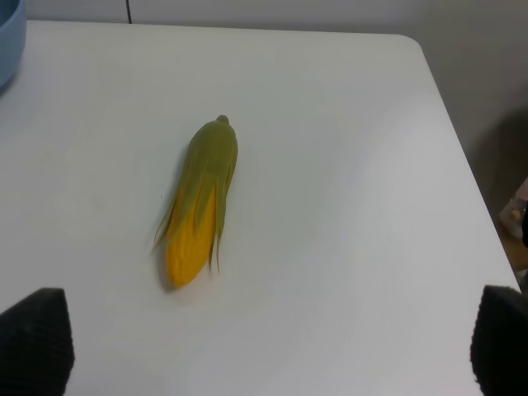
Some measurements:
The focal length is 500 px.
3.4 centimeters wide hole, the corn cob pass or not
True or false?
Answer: false
